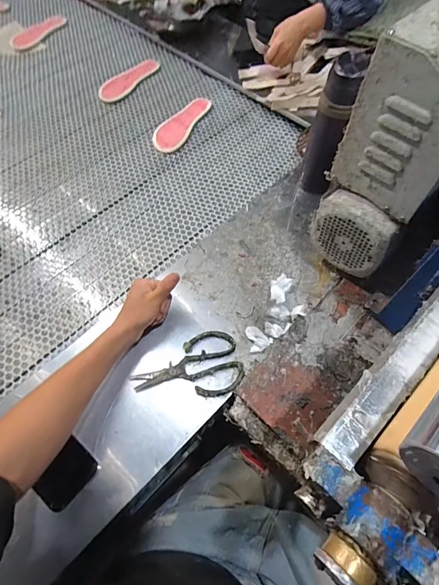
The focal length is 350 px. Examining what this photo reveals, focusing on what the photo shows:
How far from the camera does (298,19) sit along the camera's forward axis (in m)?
0.832

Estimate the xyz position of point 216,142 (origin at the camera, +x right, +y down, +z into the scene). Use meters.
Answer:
(-0.007, -0.380, 0.879)

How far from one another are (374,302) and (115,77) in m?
0.935

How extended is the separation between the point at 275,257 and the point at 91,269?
0.371 meters

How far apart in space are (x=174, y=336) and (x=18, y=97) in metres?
0.836

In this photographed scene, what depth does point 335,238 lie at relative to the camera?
580 millimetres

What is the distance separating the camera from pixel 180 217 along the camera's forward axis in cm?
75.9

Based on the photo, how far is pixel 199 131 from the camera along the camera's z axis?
35.05 inches

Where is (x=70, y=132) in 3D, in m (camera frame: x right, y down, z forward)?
(-0.375, -0.402, 0.872)

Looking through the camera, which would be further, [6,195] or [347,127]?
[6,195]

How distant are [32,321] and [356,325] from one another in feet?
1.906

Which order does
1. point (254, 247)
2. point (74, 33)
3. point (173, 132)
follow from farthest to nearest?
point (74, 33) → point (173, 132) → point (254, 247)

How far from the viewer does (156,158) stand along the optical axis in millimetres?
840

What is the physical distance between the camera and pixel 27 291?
676 millimetres

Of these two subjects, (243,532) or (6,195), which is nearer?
(243,532)

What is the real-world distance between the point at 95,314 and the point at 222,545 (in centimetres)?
43.3

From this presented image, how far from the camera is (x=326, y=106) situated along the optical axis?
590 mm

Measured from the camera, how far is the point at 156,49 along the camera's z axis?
1.057m

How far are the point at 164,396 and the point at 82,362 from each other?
142 millimetres

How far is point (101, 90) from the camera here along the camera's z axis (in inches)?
37.89

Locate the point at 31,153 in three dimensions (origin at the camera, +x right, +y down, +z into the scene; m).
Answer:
(-0.454, -0.336, 0.841)

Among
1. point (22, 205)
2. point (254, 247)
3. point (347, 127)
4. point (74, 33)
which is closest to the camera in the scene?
point (347, 127)

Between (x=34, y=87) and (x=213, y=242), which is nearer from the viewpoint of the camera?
(x=213, y=242)
